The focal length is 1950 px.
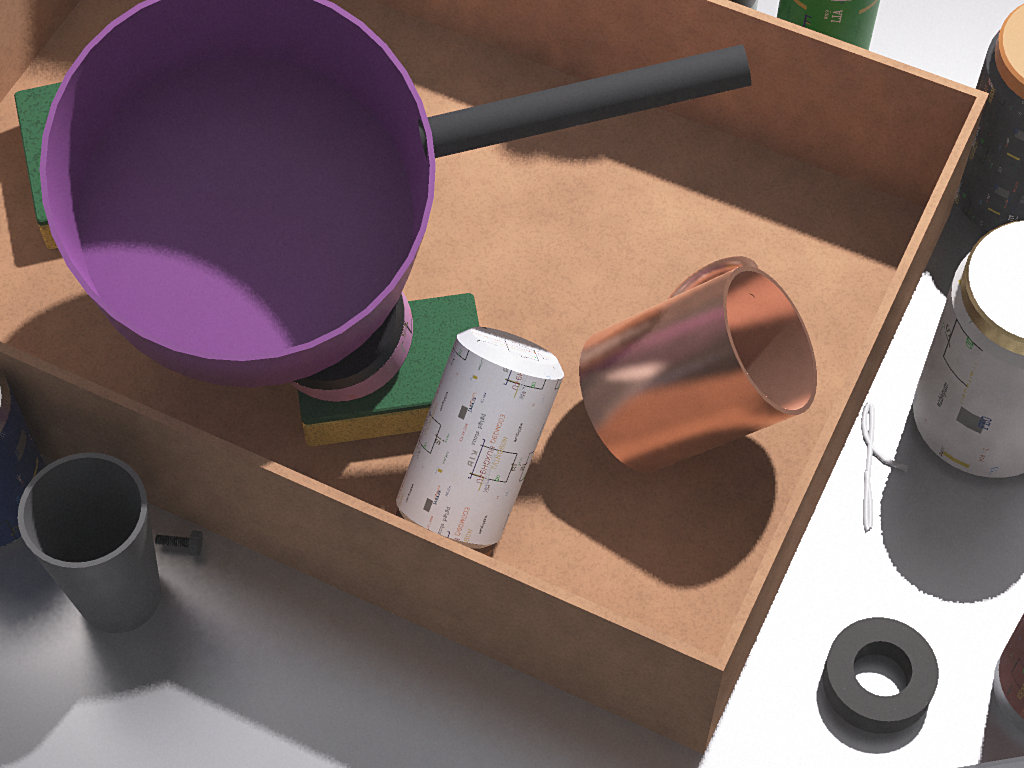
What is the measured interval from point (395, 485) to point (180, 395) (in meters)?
0.145

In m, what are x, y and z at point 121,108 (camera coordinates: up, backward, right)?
(0.156, -1.102, -0.221)

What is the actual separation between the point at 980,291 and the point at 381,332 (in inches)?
13.01

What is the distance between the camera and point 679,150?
1.266m

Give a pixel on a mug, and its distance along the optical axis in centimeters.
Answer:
(693,368), 105.5 centimeters

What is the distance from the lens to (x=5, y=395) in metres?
1.054

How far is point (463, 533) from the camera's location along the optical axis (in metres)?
1.065

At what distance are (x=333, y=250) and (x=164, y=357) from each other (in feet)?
0.411

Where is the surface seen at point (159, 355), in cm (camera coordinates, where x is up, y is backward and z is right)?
(1.5, -103.5, -18.7)

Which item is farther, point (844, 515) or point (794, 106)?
point (794, 106)

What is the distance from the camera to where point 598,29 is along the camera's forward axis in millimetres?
1246

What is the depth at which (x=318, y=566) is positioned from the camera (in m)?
1.099

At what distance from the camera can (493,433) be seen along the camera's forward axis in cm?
105.0

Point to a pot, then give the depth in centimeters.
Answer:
(274, 175), 110.8 centimeters

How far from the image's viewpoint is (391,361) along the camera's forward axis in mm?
1110

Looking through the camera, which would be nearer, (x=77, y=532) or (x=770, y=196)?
(x=77, y=532)

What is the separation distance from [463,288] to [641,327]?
0.539 feet

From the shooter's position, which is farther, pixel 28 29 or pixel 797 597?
pixel 28 29

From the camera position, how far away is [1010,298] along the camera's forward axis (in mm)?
1034
